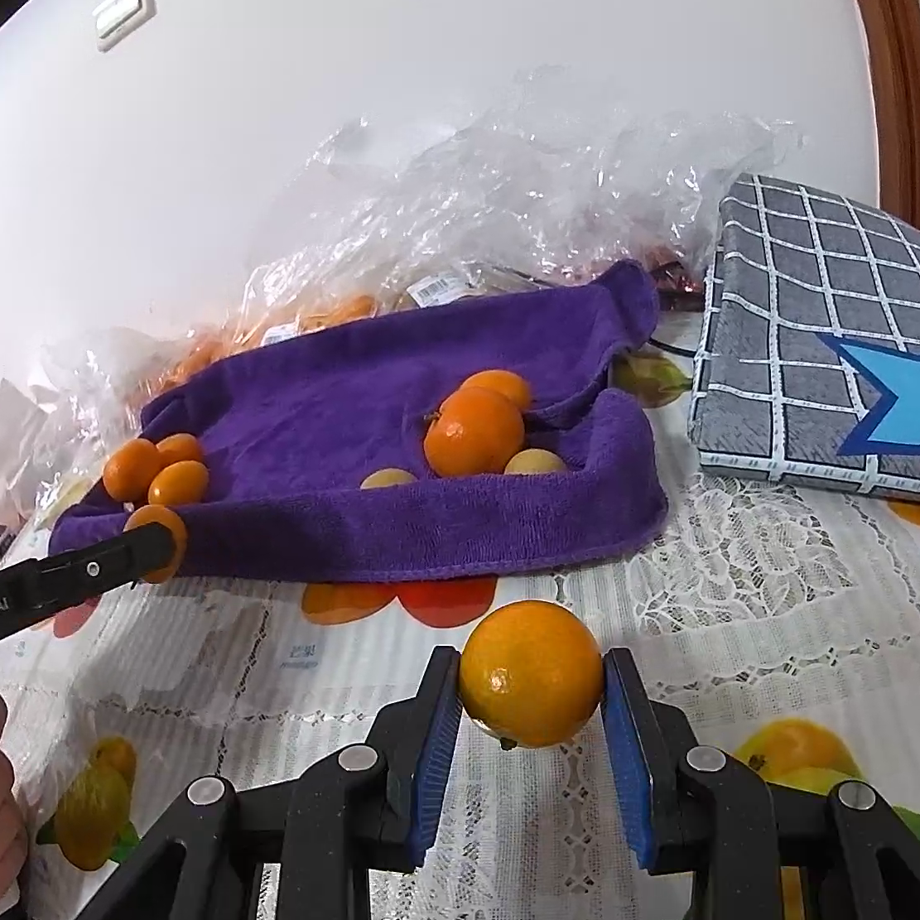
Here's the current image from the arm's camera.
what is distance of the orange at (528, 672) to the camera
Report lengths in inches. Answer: 4.1 inches
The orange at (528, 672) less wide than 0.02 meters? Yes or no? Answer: no
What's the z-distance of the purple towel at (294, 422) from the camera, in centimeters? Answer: 30.4 centimeters
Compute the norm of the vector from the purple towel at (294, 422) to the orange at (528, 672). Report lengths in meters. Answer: 0.272 meters
